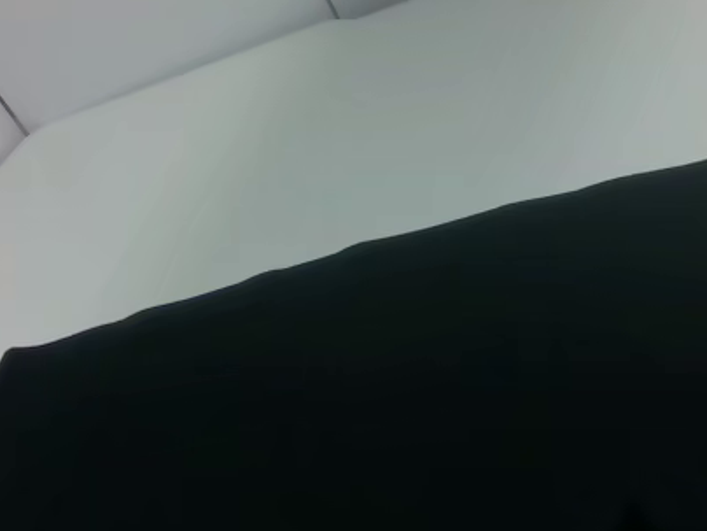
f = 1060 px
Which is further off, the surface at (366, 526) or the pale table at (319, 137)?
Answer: The pale table at (319, 137).
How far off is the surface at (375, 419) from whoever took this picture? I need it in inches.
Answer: 19.4 in.
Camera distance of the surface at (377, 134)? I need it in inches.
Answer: 29.3 in.
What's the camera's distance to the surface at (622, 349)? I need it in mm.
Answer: 450 mm.
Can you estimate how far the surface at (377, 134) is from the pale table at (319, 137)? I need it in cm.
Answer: 5.9 cm.
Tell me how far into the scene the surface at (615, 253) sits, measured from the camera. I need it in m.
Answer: 0.504 m.
